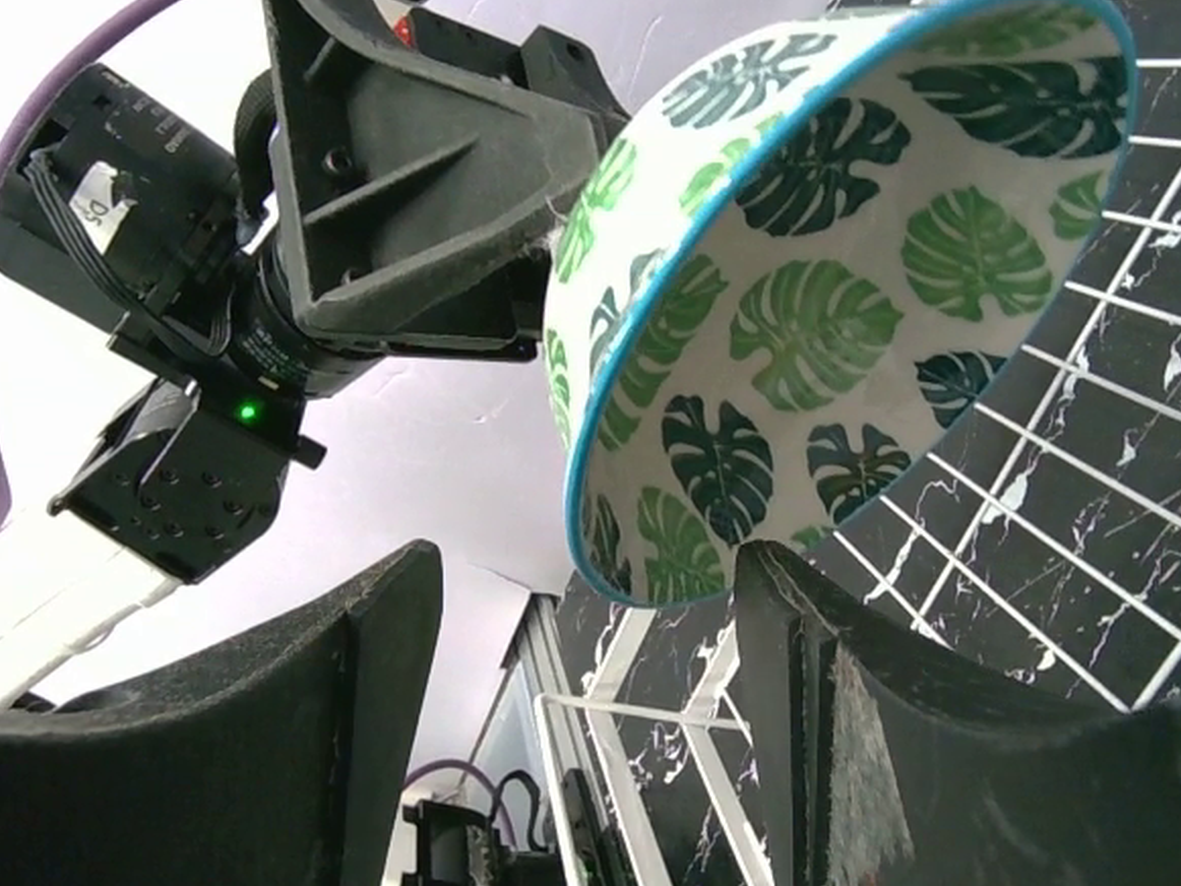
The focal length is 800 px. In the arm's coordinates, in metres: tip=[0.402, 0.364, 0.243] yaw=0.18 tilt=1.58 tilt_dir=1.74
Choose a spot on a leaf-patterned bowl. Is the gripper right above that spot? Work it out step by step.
Leaf-patterned bowl: at (818, 242)
Going straight down, the gripper lands at: (633, 565)
Error right in the picture ~ 0.042 m
Error up in the picture ~ 0.068 m
Picture right, in the arm's axes = (cos(yaw), sin(yaw)) = (cos(0.18), sin(0.18)) = (0.984, 0.179)
Picture up, in the arm's axes = (-sin(yaw), cos(yaw)) = (-0.179, 0.984)
Move = error right * picture right + error up * picture up = 0.042 * (0.984, 0.179) + 0.068 * (-0.179, 0.984) = (0.029, 0.074) m
Goal = tip + move = (0.402, 0.364) + (0.029, 0.074) = (0.431, 0.438) m
Distance to move = sqrt(0.029**2 + 0.074**2) = 0.079 m
Lined up (within 0.02 m)? 0.079 >= 0.02, so no
